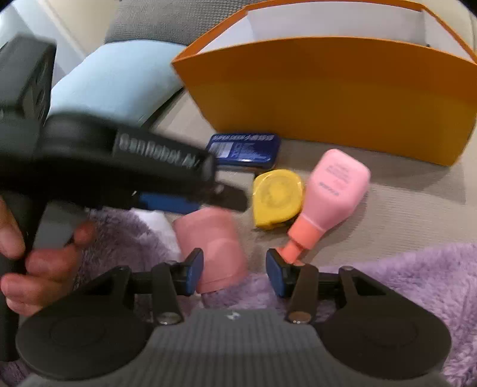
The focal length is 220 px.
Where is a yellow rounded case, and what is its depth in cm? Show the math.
Pixel: (277, 196)
Edges: (277, 168), (277, 227)
Apparent size = 227 − 168 = 59 px
True size ≈ 5.8 cm
Distance = focal length × true size / apparent size = 220 × 5.8 / 59 = 21.6 cm
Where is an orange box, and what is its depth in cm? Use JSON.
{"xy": [328, 89], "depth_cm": 16.3}
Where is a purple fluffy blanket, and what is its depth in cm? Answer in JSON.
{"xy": [402, 282], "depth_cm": 13.2}
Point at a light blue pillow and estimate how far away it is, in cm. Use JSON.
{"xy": [119, 77], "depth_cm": 34.9}
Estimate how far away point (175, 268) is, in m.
0.095
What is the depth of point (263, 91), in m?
0.197
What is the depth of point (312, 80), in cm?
16.1
